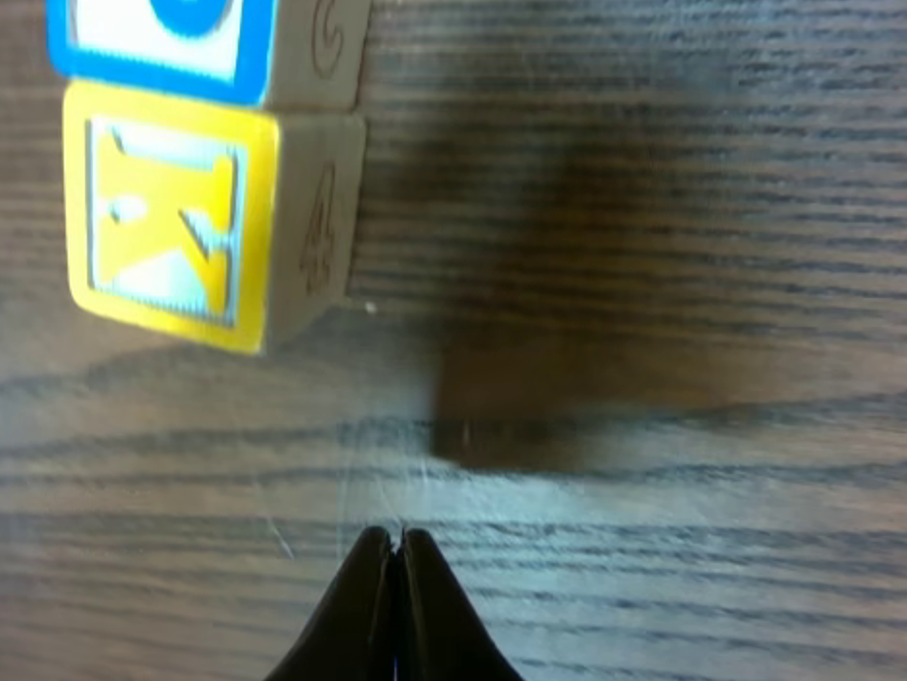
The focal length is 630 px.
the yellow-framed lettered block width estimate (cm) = 4.0
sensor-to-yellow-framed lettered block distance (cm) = 7.5
